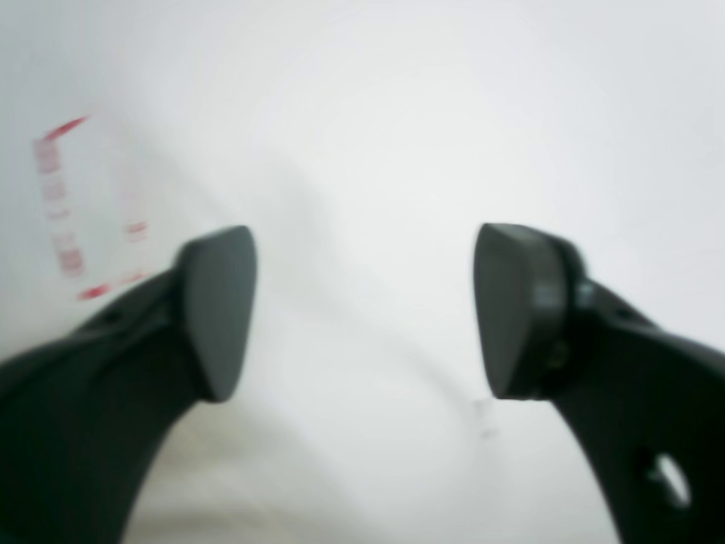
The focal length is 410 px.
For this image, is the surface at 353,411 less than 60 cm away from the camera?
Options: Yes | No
Yes

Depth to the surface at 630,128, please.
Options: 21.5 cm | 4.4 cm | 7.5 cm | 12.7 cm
21.5 cm

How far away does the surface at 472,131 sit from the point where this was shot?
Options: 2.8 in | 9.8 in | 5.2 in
9.8 in

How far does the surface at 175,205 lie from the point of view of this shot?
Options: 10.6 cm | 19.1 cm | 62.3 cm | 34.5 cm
34.5 cm

